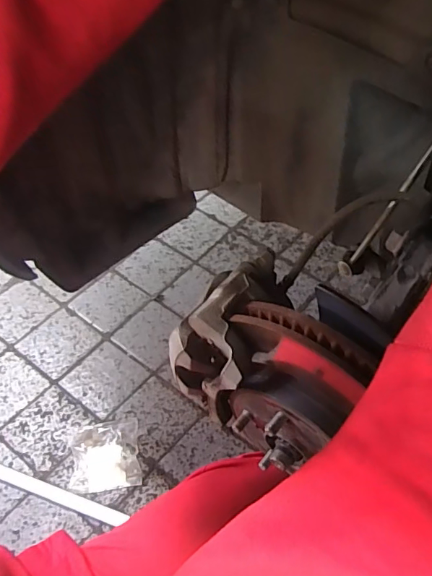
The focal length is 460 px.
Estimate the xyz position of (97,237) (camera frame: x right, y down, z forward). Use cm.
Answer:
(-16.9, -6.5, 71.9)

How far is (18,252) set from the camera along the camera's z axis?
624mm

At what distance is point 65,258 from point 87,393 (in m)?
0.417

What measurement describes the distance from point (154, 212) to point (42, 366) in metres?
0.484

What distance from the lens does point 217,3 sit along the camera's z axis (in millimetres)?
577

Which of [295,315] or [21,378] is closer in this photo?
[295,315]

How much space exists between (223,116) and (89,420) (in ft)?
2.090

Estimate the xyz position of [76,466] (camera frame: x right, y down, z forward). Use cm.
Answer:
(-26.9, 35.0, 88.0)

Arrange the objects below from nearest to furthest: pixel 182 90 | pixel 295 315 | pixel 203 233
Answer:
pixel 295 315 → pixel 182 90 → pixel 203 233

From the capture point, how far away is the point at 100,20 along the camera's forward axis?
0.268 meters

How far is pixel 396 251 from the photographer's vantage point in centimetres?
40.4

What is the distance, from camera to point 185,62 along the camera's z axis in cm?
61.9

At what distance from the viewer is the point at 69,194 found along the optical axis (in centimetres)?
66.0

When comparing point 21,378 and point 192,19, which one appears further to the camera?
point 21,378

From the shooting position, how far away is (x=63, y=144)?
2.053ft

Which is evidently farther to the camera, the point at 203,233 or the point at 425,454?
the point at 203,233

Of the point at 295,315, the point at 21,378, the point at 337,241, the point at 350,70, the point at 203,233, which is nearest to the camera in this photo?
the point at 295,315

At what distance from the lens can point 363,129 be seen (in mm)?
608

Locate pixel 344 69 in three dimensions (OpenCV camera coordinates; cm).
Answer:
(14.7, -23.9, 56.1)

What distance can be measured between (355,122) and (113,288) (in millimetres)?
753

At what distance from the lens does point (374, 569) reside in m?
0.163

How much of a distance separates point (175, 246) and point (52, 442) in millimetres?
591

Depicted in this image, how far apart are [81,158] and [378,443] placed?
57.6cm
